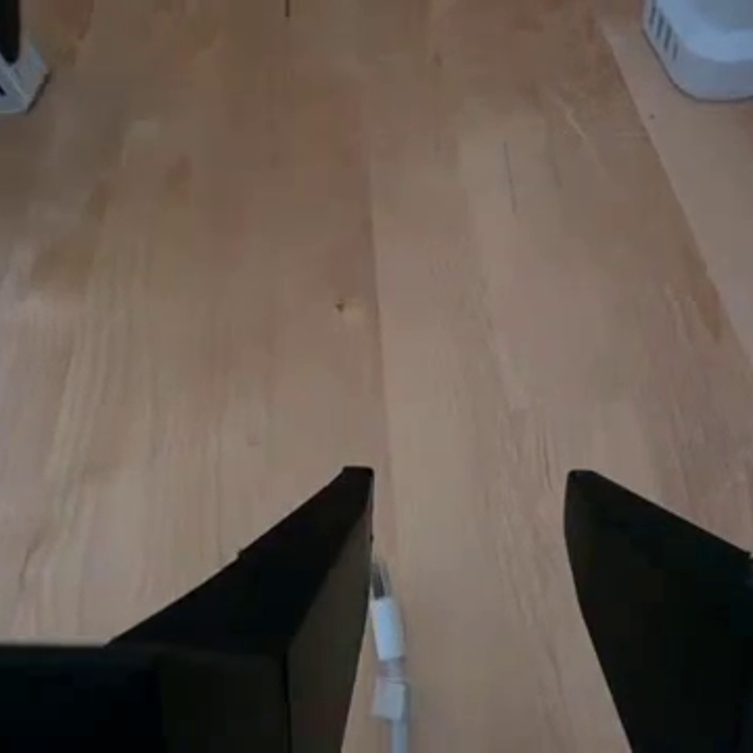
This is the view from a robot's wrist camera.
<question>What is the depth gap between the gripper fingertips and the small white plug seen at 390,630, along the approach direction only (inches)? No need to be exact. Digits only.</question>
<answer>3</answer>
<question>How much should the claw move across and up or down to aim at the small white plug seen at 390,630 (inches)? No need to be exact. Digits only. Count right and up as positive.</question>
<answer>-1, -3</answer>
